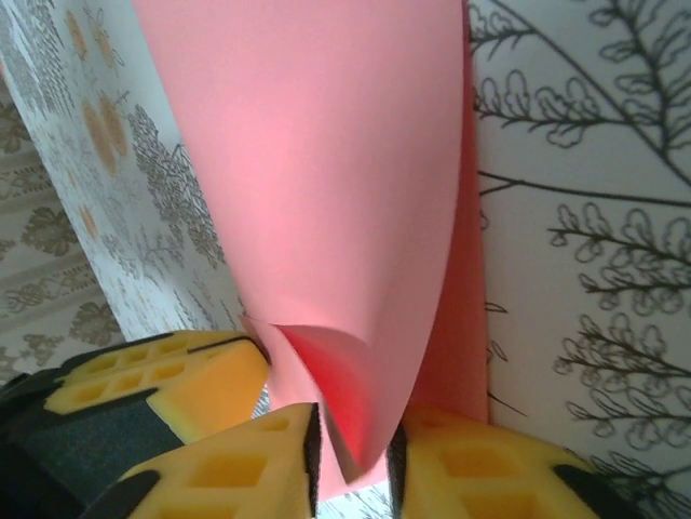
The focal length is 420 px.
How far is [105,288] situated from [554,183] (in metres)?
0.557

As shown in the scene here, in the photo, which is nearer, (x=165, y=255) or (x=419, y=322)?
(x=419, y=322)

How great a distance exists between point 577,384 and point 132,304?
0.402 meters

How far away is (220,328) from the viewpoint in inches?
7.47

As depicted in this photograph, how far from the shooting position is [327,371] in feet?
0.353

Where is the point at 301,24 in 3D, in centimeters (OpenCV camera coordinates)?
(-0.8, -4.0, 7.1)

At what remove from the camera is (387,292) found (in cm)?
8.0

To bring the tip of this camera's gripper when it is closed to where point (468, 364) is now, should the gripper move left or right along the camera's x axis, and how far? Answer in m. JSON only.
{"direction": "right", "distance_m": 0.020}

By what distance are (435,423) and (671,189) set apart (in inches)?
2.11

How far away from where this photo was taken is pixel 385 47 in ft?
0.198

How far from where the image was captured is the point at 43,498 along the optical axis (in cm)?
11.6

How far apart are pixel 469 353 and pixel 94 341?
0.668m

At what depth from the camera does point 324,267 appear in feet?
0.313

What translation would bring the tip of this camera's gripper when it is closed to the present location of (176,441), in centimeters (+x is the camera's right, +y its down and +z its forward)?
(-5.1, 1.7, 2.8)

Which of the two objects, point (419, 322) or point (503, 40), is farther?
point (419, 322)

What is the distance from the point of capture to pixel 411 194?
0.220 feet

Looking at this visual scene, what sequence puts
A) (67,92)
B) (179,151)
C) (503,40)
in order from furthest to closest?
(67,92), (179,151), (503,40)

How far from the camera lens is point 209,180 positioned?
12.8cm

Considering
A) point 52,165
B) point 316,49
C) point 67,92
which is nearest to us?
point 316,49

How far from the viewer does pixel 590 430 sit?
0.062 m

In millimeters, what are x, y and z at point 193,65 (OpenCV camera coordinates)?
(-40, -50, 108)

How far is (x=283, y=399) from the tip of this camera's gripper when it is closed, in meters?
0.067

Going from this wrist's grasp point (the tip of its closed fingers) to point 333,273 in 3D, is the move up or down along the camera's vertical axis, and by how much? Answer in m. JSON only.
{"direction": "up", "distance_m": 0.033}

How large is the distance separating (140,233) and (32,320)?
17.54 inches

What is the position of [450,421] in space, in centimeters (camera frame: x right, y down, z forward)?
(1.9, 3.0, 7.8)

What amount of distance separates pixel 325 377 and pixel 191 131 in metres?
0.082

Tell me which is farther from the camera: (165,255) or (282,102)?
(165,255)
